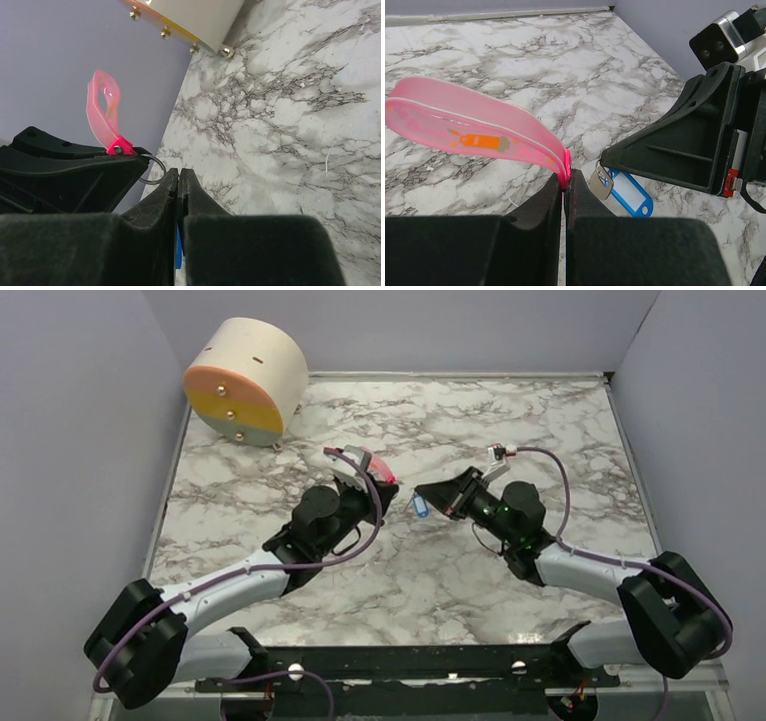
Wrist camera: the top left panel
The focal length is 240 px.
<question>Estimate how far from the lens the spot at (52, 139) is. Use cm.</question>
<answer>Approx. 20.8 centimetres</answer>
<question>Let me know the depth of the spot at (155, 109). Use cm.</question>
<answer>Approx. 75.1 centimetres</answer>
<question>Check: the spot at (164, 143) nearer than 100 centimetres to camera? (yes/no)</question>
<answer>Yes</answer>
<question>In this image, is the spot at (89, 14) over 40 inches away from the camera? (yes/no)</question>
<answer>No</answer>
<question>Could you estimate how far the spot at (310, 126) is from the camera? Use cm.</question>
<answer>Approx. 29.0 centimetres</answer>
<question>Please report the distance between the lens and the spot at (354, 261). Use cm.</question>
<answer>Approx. 20.7 centimetres</answer>
